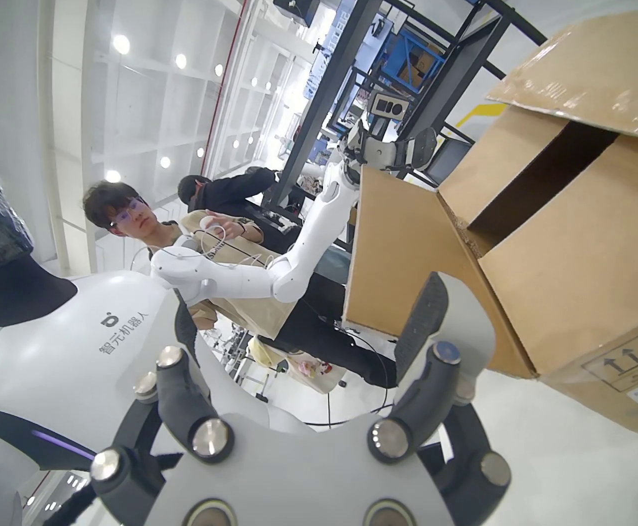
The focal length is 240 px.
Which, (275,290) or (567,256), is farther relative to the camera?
(275,290)

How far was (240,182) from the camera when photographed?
113.1 centimetres

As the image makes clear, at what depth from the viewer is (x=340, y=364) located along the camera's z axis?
3.560ft

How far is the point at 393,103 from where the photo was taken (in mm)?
413

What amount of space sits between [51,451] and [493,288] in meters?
0.474

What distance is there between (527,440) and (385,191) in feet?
1.009

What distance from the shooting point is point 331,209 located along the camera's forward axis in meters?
0.550

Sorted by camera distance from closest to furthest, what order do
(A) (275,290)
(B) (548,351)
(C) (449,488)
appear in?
(C) (449,488) < (B) (548,351) < (A) (275,290)

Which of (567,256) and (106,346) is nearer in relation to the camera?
(567,256)

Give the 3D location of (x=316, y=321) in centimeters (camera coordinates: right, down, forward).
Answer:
(-2.2, 26.9, 103.5)

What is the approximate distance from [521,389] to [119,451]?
378 millimetres

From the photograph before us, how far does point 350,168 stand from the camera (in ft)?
1.478

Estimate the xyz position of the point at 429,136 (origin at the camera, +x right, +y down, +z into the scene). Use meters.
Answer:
(0.166, -0.188, 0.362)

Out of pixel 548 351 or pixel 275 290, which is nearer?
pixel 548 351

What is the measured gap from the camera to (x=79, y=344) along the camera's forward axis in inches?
10.68

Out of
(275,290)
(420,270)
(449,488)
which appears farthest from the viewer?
(275,290)

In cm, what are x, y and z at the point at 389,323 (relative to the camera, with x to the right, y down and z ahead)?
(4.3, 4.0, 15.1)

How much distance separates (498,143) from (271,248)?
93.7cm

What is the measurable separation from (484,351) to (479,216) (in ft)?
0.700

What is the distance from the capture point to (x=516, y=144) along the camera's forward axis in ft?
0.781

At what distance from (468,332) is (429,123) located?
0.797 metres

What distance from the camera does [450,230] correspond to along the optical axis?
0.802 ft

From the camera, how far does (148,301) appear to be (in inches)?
14.42
